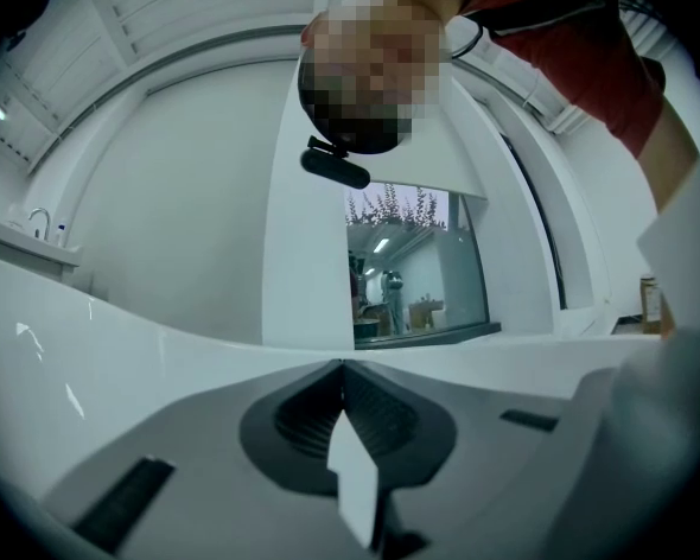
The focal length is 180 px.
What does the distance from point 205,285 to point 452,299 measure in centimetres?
111.2

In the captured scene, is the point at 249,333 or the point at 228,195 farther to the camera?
the point at 228,195

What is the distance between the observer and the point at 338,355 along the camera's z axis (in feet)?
1.17

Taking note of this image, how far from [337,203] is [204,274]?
495 mm

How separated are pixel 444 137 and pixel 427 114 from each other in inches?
9.19

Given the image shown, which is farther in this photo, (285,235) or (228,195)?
(228,195)

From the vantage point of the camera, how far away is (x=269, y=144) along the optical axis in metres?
0.64

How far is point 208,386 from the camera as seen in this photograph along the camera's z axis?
0.915 ft

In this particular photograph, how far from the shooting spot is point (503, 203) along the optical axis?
0.70 m

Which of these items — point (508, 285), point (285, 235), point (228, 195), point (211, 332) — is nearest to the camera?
point (285, 235)

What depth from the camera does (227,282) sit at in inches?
20.23

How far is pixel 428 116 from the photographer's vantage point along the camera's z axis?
0.85 m

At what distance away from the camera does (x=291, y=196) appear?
1.380 ft

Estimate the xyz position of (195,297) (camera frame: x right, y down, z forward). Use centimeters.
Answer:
(-51.4, 6.1, 48.4)

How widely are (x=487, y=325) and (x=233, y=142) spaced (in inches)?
59.36

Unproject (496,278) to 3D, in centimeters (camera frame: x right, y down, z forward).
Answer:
(76.3, -0.4, 78.6)

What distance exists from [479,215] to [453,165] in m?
0.31

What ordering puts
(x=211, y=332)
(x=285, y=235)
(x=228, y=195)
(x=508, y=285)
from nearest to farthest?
(x=285, y=235)
(x=211, y=332)
(x=228, y=195)
(x=508, y=285)

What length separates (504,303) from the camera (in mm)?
741

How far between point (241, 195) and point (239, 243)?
0.666ft

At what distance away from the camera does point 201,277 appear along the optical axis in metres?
0.50

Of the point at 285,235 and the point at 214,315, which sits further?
the point at 214,315

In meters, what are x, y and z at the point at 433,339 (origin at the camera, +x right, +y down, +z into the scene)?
(0.352, 0.254, 0.700)
